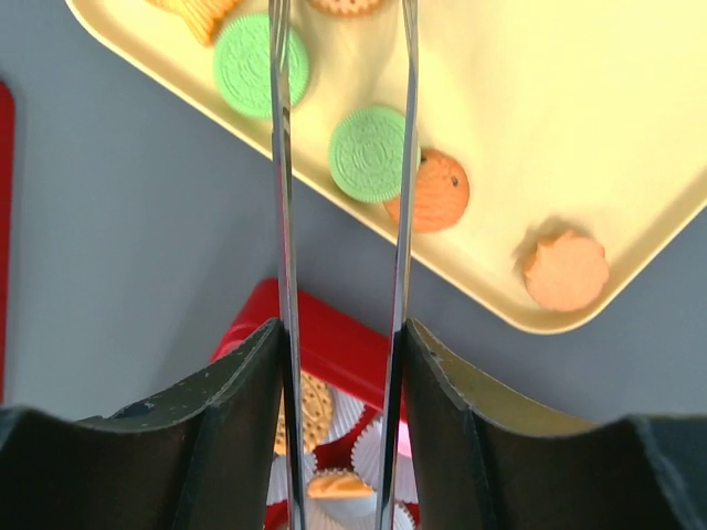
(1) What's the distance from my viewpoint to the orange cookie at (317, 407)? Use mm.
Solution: 243 mm
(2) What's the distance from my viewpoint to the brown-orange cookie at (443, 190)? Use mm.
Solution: 212 mm
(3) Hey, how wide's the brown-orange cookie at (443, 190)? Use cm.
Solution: 2.8 cm
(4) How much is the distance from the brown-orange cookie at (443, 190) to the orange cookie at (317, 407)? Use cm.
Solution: 13.7 cm
